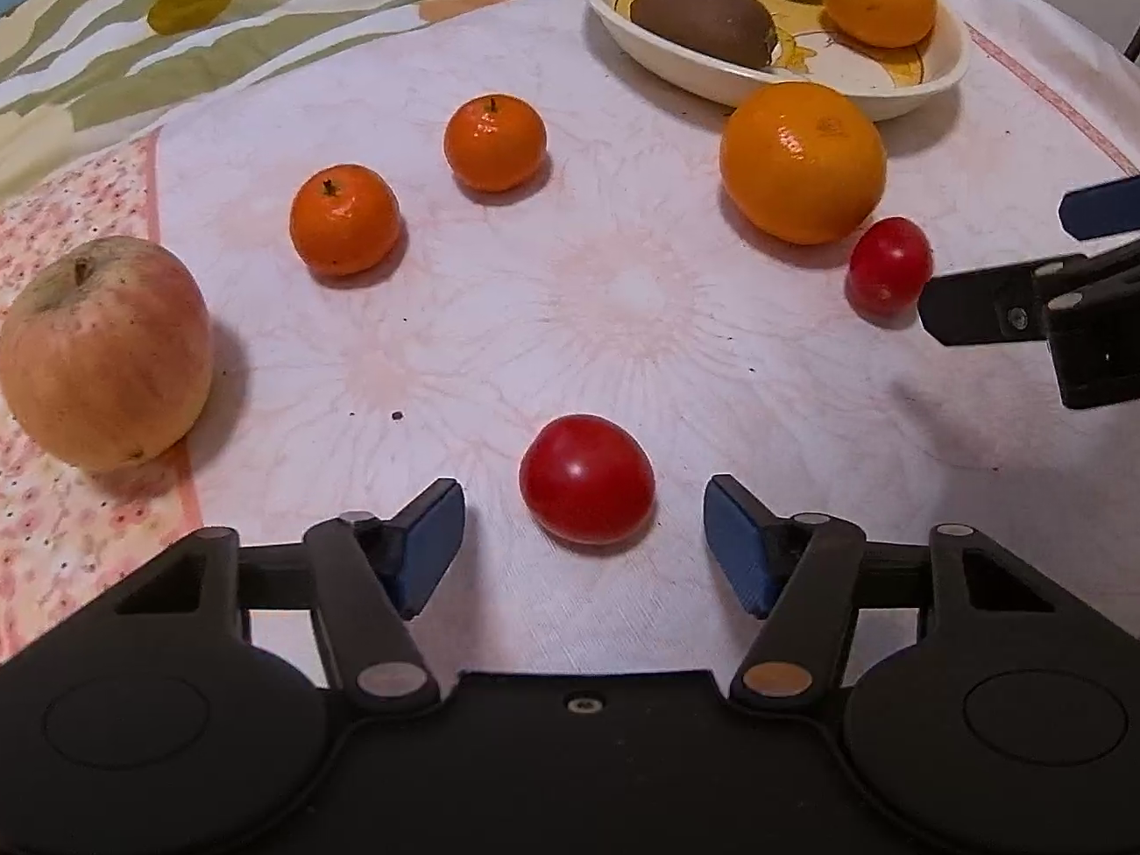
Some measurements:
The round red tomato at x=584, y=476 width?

1.3 inches

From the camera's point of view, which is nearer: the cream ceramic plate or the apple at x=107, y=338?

The apple

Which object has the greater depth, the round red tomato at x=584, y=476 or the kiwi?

The kiwi

